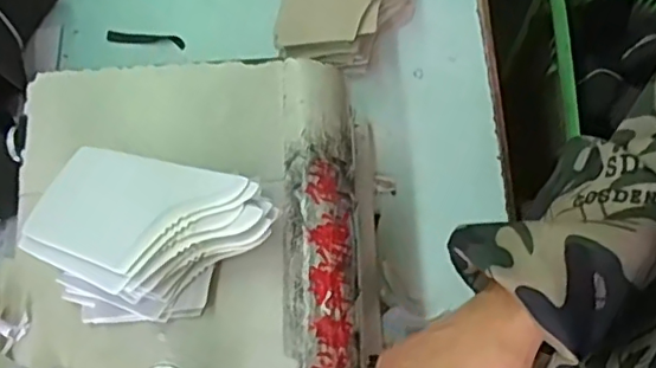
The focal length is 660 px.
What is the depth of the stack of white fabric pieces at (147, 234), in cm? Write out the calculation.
Edge pixels: (20, 231), (271, 231)
True size ≈ 15.1 cm
Size in pixels = 271 - 20 = 251 px
Distance = focal length * true size / size in pixels = 660 * 15.1 / 251 = 39.7 cm
